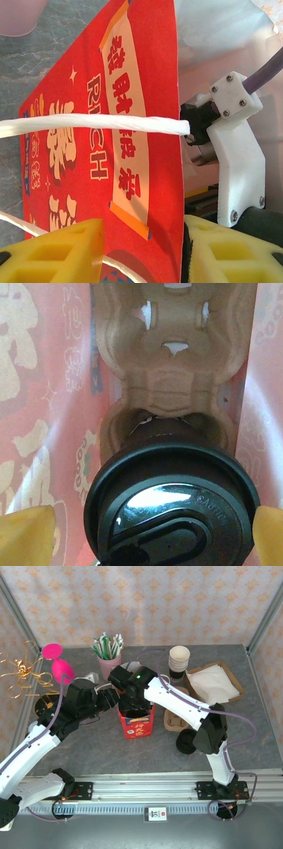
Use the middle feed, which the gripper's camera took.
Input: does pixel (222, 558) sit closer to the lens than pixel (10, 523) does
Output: no
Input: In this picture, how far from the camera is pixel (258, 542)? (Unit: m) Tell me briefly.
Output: Somewhere near 0.088 metres.
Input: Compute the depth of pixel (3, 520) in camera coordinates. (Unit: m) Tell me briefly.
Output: 0.080 metres from the camera.
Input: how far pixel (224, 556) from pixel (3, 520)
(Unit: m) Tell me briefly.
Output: Somewhere around 0.081 metres.
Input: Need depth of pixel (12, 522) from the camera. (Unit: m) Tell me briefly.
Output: Roughly 0.079 metres from the viewpoint.
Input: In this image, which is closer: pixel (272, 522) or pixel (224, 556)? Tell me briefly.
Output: pixel (272, 522)
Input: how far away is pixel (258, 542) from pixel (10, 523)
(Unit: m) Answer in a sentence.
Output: I get 0.082 metres.
